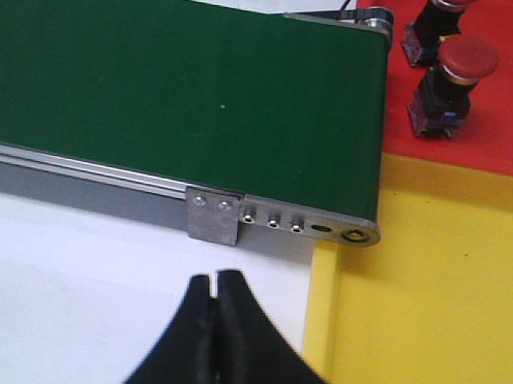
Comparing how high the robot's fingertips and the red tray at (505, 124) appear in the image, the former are lower.
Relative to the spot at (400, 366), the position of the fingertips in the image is higher.
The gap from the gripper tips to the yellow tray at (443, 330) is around 0.26 meters.
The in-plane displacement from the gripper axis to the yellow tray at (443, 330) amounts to 0.14 meters right and 0.13 meters down.
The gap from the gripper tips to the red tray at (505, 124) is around 0.38 meters.
